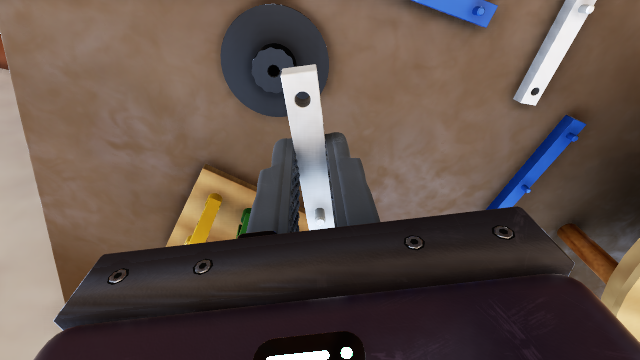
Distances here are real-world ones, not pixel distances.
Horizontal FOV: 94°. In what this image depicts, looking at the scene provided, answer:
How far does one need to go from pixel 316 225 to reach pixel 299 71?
0.289 feet

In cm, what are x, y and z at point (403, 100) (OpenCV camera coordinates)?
(7.8, -7.5, 28.4)

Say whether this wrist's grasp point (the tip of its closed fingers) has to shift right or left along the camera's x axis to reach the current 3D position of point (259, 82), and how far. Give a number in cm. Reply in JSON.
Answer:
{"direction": "left", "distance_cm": 4.5}

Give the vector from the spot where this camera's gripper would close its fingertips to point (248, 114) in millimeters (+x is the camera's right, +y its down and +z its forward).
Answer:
(-63, -47, 122)

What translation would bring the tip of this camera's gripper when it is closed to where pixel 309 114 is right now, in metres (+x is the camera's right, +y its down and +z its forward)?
(0.000, -0.015, -0.022)

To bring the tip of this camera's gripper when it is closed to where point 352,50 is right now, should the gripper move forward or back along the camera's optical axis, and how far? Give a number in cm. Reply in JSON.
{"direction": "forward", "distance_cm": 9.5}

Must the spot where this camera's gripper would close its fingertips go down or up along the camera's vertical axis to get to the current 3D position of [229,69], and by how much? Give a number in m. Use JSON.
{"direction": "up", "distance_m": 0.080}

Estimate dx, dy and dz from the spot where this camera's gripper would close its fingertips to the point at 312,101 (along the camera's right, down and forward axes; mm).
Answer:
(1, -21, -25)

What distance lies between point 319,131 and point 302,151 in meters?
0.014

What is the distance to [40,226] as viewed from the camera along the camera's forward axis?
1.810 ft

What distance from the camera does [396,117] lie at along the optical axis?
0.293 m

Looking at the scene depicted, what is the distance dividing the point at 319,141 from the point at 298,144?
0.034 ft

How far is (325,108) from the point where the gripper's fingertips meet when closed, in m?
0.133

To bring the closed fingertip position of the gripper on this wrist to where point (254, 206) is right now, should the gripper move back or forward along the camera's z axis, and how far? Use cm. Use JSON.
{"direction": "back", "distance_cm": 5.2}

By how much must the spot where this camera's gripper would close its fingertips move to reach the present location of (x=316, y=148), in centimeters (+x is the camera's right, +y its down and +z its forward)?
(0.3, -0.1, -1.2)

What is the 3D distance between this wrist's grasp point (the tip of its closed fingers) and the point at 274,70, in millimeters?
133

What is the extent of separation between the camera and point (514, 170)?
1.090 feet

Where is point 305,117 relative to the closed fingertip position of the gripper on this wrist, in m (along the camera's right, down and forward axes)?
(-0.002, -0.014, -0.021)

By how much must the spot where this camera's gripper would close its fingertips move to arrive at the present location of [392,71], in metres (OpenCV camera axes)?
(0.069, -0.081, 0.106)

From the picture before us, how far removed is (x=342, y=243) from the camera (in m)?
0.073
